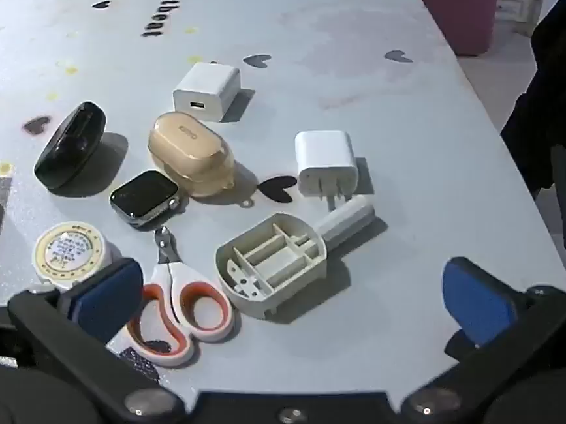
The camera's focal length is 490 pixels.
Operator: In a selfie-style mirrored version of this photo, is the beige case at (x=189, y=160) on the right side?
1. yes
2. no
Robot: 1. yes
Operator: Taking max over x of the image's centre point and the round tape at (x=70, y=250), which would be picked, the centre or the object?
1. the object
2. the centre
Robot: 2. the centre
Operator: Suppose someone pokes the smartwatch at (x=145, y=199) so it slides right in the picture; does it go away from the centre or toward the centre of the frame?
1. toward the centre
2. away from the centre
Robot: 1. toward the centre
